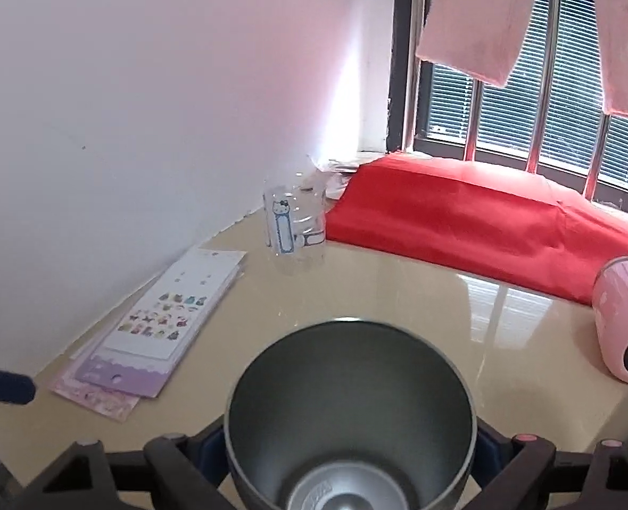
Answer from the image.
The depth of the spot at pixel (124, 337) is 326 mm.
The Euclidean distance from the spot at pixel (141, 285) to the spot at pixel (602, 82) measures 796 mm.
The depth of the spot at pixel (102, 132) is 323 mm.
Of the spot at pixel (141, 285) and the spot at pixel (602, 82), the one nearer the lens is the spot at pixel (141, 285).
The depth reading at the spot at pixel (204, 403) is 265 mm.
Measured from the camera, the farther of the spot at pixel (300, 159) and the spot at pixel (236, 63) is the spot at pixel (300, 159).
